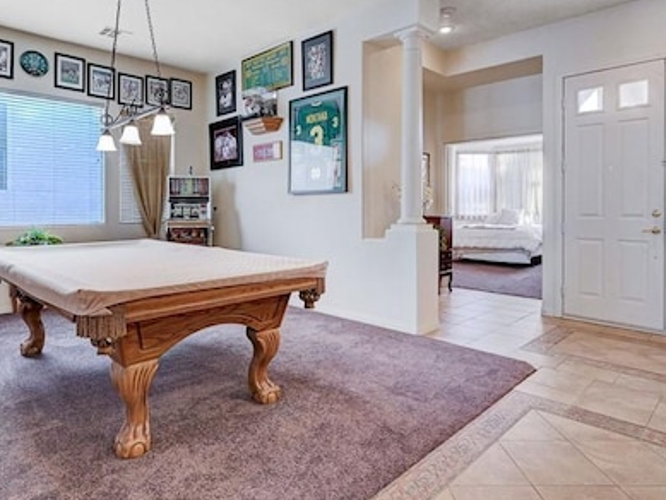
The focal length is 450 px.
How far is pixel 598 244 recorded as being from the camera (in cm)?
419

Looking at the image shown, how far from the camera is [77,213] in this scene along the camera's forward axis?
4853 millimetres

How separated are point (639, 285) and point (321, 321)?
9.02 feet

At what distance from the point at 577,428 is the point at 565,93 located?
319 centimetres

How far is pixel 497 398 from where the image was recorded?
2650mm

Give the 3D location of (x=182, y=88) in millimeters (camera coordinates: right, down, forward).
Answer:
(-1982, -2126, 5629)

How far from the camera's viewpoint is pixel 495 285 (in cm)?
631

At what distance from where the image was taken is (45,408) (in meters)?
2.37

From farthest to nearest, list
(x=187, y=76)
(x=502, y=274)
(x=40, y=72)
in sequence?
1. (x=502, y=274)
2. (x=187, y=76)
3. (x=40, y=72)

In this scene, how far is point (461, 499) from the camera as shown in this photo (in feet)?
5.80

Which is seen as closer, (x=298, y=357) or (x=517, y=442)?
(x=517, y=442)

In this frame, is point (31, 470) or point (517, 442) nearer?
point (31, 470)

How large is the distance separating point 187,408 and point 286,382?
2.00 feet

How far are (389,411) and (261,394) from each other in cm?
68

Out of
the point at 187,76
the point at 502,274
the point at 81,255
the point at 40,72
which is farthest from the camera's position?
the point at 502,274

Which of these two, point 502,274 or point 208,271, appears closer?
point 208,271

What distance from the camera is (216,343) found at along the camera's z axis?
11.6ft

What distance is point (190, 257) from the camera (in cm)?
273

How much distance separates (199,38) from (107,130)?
2.01 metres

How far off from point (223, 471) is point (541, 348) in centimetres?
264

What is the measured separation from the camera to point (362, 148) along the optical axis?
4.15 metres

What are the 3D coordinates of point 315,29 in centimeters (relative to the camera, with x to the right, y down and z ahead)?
(-18, -224, 439)

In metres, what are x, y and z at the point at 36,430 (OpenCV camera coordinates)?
(-1.42, 0.85, 2.14)
